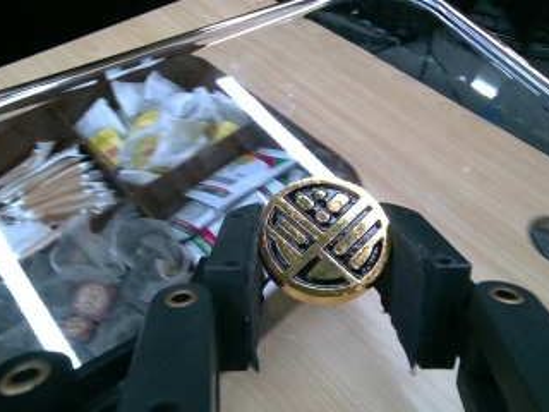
1. From pixel (440, 352), how far is the sachets near (138, 136)? No need to be exact. Answer in a sentence.
That's roughly 28 cm.
2. Is the gap between the camera and the sachets near (138, 136) smaller than 10 cm?
No
3. Along the viewing direction, how far away is pixel (158, 148)? No need to be exact. Answer in a sentence.
The depth is 30 cm.
4. Give the depth of pixel (440, 352) relative to the camera. No need to be exact. Tell me briefly.
Maybe 8 cm.
5. pixel (93, 304) or pixel (124, 184) nearer to camera
Tell me briefly.
Pixel (93, 304).
6. Which of pixel (404, 222) and pixel (481, 301) is at the front, depth-wise? Answer in a sentence.
Pretty sure it's pixel (481, 301).
